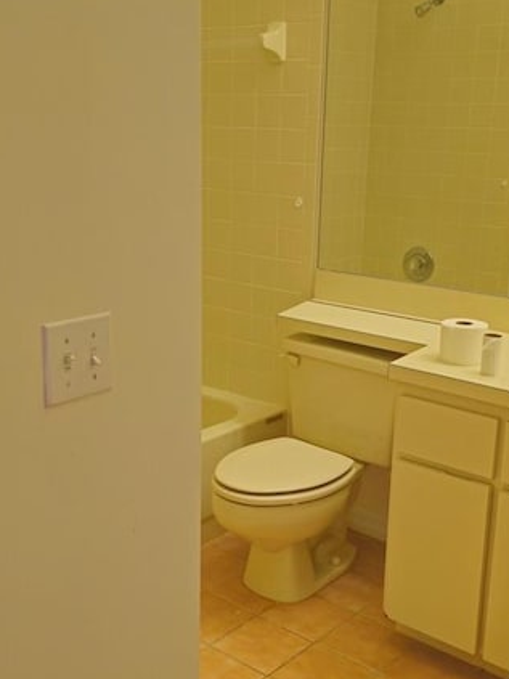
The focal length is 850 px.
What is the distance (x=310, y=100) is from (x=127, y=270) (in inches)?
71.3

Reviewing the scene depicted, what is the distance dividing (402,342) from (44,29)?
1.63 m

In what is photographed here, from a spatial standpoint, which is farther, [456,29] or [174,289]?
[456,29]

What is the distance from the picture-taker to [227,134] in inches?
121

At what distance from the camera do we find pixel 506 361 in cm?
218

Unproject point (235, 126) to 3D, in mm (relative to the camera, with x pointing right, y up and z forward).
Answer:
(-68, 751, 3030)

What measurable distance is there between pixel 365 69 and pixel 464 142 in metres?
0.43

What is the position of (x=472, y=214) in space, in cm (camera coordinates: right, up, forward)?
(66, 38, 259)

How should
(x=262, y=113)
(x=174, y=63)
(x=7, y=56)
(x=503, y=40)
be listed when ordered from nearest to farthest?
(x=7, y=56), (x=174, y=63), (x=503, y=40), (x=262, y=113)

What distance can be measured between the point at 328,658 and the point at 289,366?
0.89m

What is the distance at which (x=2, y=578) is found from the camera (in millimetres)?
1103

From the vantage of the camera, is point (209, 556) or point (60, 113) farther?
point (209, 556)

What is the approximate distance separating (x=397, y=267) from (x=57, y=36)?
1.89 metres

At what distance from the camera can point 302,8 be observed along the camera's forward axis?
2.76 metres

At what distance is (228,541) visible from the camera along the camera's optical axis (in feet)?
9.73

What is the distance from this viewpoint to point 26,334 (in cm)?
106

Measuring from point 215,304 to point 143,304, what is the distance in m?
2.02

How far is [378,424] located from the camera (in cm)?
255

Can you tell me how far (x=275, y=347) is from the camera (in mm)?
3075

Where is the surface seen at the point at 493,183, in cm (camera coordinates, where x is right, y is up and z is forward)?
(71, 46, 254)

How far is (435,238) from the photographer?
8.77 ft

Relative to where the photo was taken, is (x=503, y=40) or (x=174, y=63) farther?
(x=503, y=40)

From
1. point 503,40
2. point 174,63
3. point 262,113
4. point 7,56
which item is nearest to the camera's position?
point 7,56
